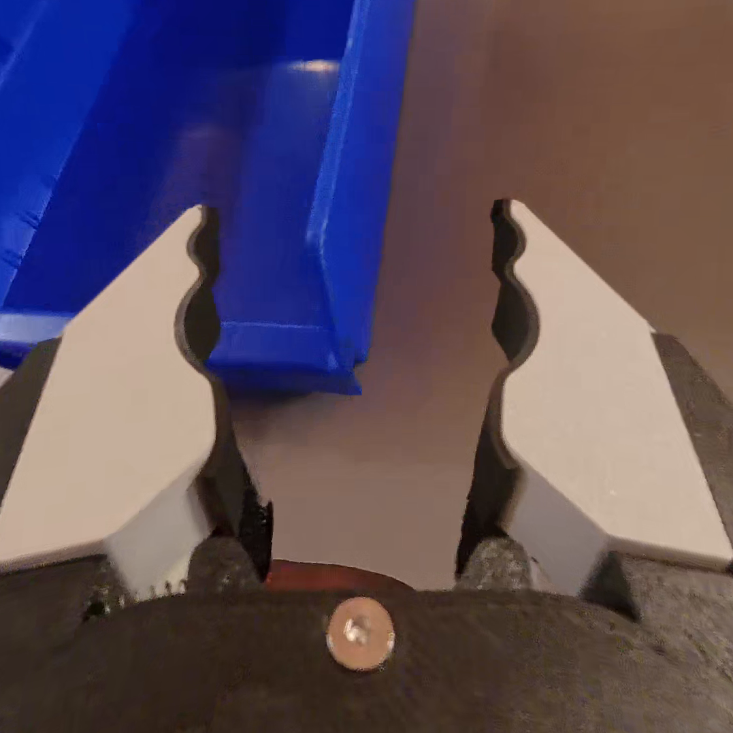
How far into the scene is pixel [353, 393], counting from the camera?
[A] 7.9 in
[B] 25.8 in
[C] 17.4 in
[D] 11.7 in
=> [A]
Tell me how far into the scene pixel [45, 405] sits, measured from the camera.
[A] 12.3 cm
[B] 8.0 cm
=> [B]
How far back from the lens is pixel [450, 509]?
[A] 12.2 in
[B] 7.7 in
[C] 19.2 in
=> [B]
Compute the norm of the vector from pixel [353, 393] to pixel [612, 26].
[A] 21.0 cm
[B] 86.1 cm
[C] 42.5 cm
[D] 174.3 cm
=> [A]
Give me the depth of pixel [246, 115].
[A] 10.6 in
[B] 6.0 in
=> [A]
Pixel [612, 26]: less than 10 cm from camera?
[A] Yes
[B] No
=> [B]
